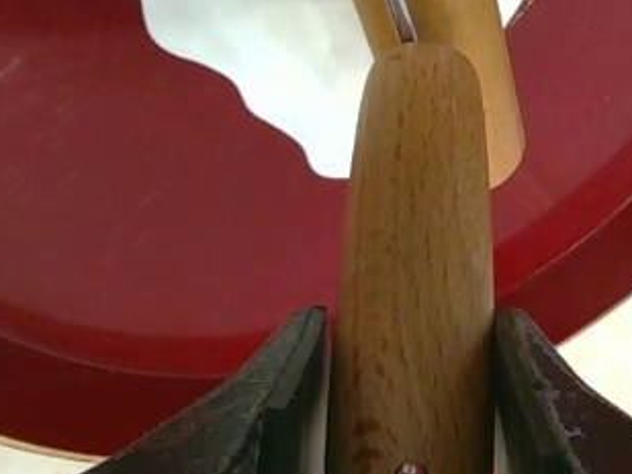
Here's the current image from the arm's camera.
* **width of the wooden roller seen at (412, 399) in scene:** 23 millimetres.
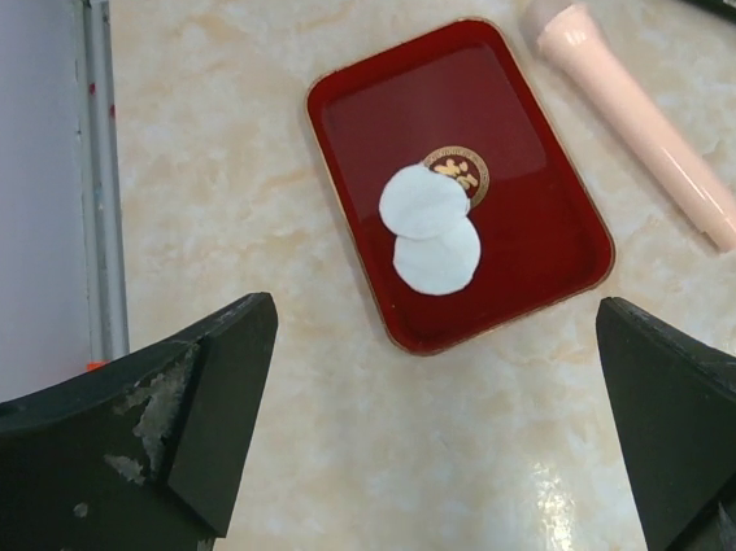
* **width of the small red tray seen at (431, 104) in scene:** 168 millimetres.
